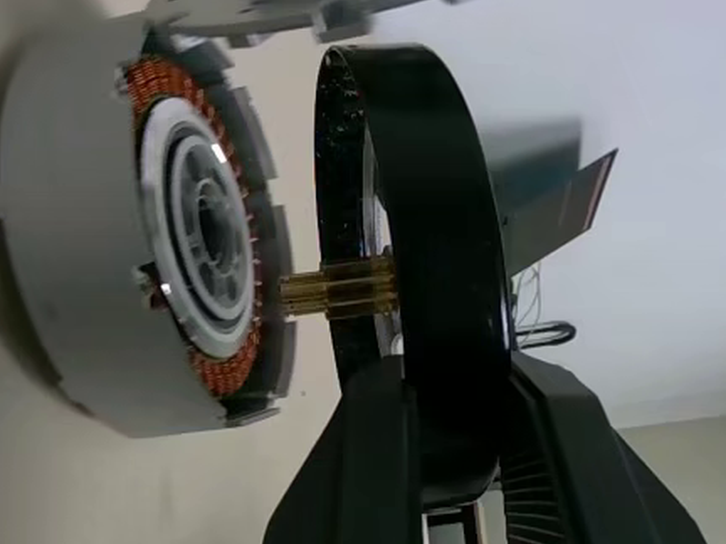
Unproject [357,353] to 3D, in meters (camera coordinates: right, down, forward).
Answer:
(-0.002, 0.023, 0.183)

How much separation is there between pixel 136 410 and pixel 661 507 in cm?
10.3

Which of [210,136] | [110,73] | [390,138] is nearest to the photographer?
[390,138]

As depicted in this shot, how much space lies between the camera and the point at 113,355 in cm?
12.2

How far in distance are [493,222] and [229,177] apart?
10.4 cm

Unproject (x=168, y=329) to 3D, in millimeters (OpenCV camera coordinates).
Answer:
(-35, 11, 120)

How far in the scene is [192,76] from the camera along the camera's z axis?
161 mm

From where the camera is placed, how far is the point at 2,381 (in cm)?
11.9

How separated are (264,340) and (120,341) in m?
0.060

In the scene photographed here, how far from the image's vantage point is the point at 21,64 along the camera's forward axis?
0.429ft

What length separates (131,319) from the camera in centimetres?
11.9

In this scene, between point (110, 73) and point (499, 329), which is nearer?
point (499, 329)

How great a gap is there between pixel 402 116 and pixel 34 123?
2.77 inches

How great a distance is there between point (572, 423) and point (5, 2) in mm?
139

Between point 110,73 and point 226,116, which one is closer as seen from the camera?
point 110,73

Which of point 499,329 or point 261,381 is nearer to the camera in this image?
point 499,329

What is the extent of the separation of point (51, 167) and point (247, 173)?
7.3 centimetres

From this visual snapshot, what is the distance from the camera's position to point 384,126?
0.092 metres

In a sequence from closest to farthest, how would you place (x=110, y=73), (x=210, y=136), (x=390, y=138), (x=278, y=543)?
(x=278, y=543) < (x=390, y=138) < (x=110, y=73) < (x=210, y=136)

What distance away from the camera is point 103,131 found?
119 millimetres

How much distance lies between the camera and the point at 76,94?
122 millimetres

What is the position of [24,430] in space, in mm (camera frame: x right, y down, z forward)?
(-63, 30, 123)

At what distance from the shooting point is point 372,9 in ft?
0.310
